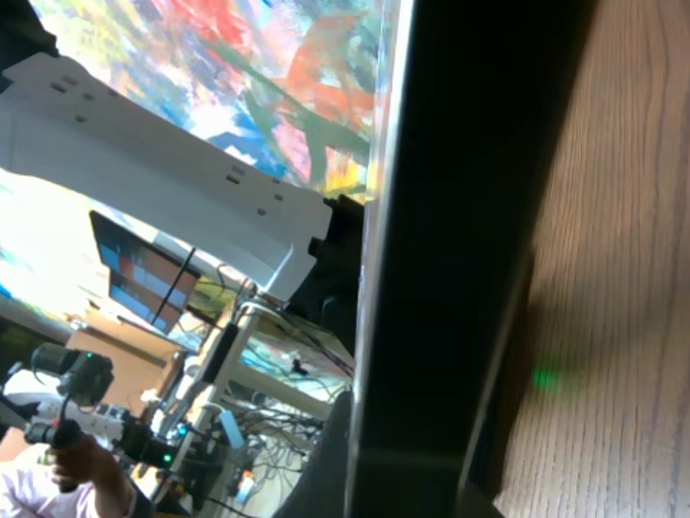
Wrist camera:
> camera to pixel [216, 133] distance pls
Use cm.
About 119.2 centimeters.
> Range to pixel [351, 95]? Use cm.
It's roughly 93.3 centimeters from the lens.
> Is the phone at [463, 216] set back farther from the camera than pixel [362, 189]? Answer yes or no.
No.
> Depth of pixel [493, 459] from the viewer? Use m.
About 0.306 meters from the camera.
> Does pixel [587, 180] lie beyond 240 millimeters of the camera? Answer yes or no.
Yes.
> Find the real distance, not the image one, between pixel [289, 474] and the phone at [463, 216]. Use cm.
The distance is about 265.5 centimeters.
